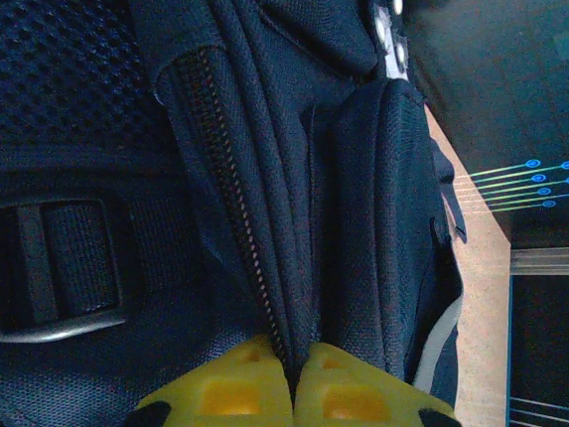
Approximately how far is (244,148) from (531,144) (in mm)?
541

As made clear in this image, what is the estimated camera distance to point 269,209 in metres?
0.083

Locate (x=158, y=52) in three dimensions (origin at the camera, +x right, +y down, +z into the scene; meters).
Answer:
(-0.027, -0.035, 0.084)

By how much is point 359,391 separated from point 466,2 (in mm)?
413

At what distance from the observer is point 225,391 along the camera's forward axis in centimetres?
7.0

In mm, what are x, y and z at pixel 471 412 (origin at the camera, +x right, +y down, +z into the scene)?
(245, 262, 494)

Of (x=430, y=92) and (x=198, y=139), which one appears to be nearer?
(x=198, y=139)

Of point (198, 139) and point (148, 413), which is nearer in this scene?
point (148, 413)

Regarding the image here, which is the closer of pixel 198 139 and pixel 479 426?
pixel 198 139

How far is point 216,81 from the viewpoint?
0.080m

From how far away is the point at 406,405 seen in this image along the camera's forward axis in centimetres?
6.2

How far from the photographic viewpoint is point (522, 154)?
20.48 inches

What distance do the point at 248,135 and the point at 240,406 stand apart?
5.4 cm

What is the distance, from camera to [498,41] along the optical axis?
1.290 ft

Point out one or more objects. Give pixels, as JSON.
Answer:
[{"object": "student bag", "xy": [368, 185]}]

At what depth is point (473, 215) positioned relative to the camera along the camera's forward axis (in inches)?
22.94

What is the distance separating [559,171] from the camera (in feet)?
1.739

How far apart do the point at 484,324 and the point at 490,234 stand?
15.4cm
